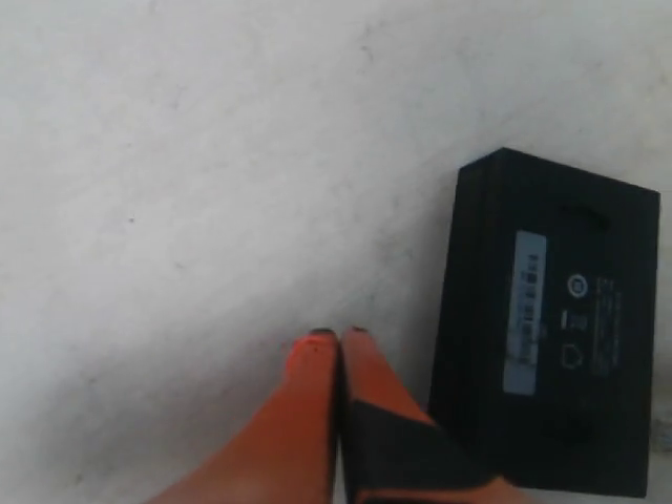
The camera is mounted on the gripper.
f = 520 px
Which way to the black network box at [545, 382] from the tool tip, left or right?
Going by the photo, right.
